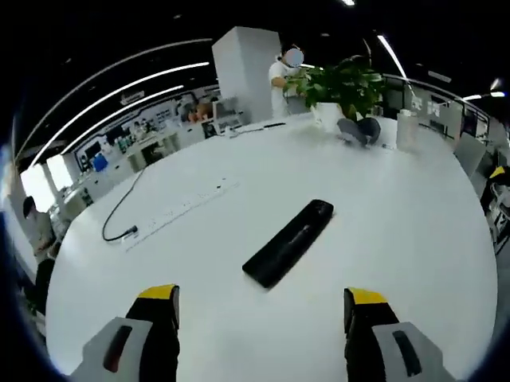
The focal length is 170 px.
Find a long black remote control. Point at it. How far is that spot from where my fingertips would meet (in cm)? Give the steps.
Where the fingertips would meet: at (260, 269), depth ≈ 12.4 cm
Long black remote control: at (288, 243), depth ≈ 19.3 cm
Ahead = object depth - fingertip depth = 19.3 - 12.4 = 6.9 cm
Right of the fingertips ≈ 3.2 cm
Down from the fingertips ≈ -0.5 cm
Distance = sqrt(ahead^2 + right^2 + down^2) = sqrt(6.9^2 + 3.2^2 + (-0.5)^2) = 7.6 cm
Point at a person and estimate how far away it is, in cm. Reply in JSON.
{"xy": [280, 76], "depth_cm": 102.4}
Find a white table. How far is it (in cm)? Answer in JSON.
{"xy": [398, 239], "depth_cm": 17.2}
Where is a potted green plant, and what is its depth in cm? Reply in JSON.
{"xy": [342, 87], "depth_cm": 40.8}
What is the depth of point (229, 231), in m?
0.24
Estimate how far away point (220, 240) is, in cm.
22.9
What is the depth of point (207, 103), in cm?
226.2
